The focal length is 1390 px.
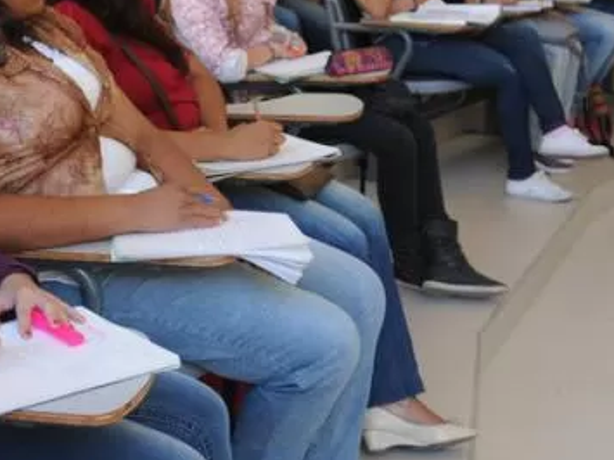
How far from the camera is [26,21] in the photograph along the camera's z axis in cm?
203

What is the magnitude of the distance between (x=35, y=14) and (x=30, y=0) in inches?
1.5

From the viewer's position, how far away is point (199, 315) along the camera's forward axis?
1.93 meters

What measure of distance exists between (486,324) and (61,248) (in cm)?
154

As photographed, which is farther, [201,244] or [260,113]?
[260,113]

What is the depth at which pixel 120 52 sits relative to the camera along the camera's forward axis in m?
2.50

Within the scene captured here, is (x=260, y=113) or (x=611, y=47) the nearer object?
(x=260, y=113)

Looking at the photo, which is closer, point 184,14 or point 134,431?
point 134,431

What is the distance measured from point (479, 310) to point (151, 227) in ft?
5.06

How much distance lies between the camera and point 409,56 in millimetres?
4207

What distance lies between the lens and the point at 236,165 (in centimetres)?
236

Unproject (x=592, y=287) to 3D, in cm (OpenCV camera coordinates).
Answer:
(72, 15, 362)

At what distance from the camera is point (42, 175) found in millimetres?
2008

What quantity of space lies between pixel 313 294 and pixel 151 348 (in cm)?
64

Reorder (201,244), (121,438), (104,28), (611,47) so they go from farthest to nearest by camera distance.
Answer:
1. (611,47)
2. (104,28)
3. (201,244)
4. (121,438)

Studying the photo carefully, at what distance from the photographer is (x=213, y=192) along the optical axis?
213cm

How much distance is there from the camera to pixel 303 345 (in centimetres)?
196

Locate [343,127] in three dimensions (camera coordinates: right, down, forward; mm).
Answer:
(86, -252, 3448)

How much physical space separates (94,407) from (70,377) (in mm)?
56

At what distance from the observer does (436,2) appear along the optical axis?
14.8ft

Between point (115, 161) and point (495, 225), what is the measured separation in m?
2.03

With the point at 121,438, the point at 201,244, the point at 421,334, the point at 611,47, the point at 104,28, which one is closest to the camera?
the point at 121,438

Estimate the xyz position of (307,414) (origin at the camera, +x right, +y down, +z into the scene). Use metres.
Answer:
(0.00, 0.27, 2.01)
